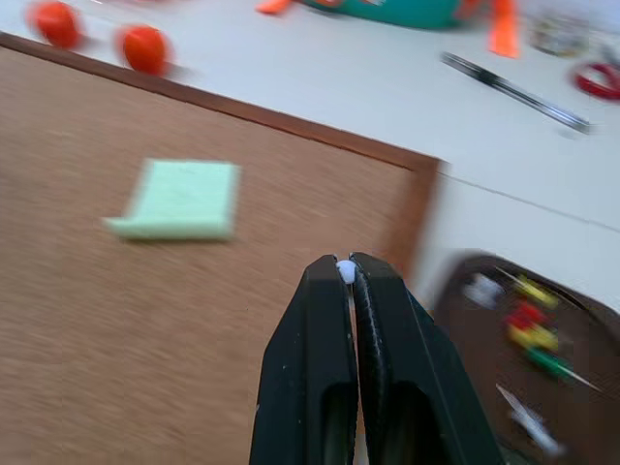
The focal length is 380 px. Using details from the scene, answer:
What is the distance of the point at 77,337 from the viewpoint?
15.0 centimetres

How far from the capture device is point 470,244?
21.4 cm

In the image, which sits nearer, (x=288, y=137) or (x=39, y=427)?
(x=39, y=427)

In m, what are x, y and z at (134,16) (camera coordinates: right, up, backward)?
(-0.184, 0.233, -0.406)

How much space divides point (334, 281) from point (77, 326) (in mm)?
126

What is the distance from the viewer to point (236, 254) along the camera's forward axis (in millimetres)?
184

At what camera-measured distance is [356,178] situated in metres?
0.23

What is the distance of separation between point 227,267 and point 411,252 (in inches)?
3.52

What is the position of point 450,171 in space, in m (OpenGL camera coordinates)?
(0.099, 0.042, -0.259)

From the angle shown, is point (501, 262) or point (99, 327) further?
point (501, 262)

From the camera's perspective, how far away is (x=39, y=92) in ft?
0.89

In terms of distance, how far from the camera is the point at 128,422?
130 millimetres

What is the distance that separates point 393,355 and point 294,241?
13.2cm

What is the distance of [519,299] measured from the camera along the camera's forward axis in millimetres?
179

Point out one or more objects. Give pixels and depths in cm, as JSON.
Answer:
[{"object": "tray", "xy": [561, 387], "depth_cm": 15.2}]

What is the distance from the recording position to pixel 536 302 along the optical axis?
0.18 metres

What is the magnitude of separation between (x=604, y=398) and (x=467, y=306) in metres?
0.06

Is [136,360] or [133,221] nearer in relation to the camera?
[136,360]
